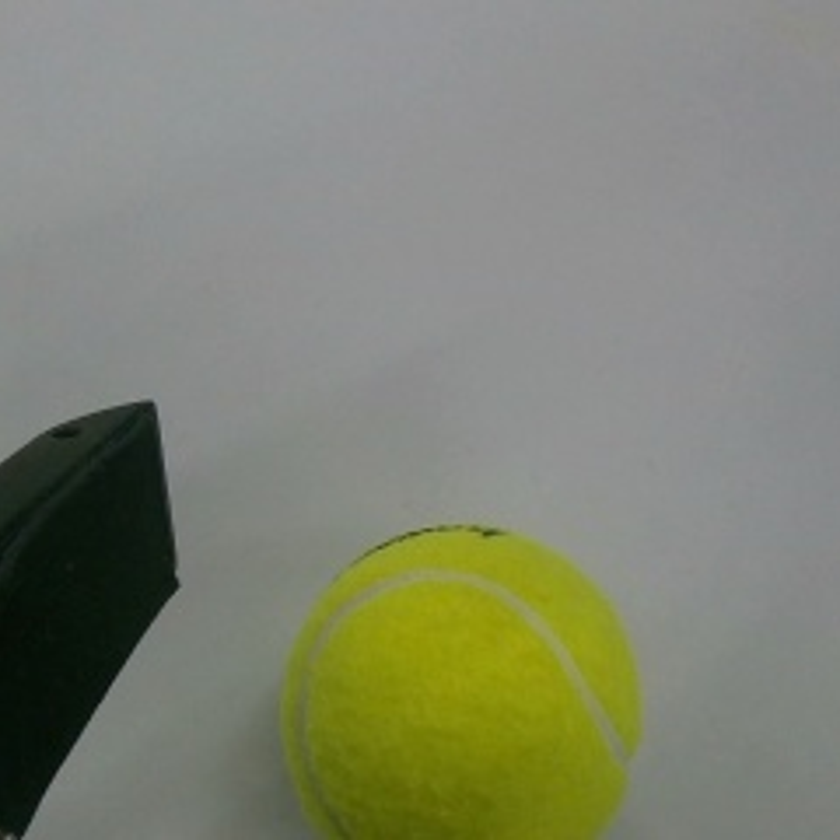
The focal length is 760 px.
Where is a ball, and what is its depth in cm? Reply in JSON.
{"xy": [463, 691], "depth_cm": 11.6}
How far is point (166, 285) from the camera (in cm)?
20.8
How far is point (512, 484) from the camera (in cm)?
20.7
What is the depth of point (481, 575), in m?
0.128
